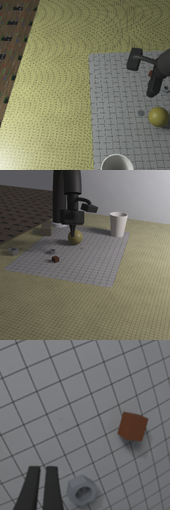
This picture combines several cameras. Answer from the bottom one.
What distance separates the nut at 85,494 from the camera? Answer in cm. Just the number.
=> 22.1
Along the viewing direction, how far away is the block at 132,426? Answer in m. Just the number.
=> 0.202
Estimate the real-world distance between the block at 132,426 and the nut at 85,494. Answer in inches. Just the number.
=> 3.3
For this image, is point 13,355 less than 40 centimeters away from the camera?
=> yes
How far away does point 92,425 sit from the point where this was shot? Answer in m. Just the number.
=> 0.208
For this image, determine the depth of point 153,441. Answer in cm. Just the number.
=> 23.9
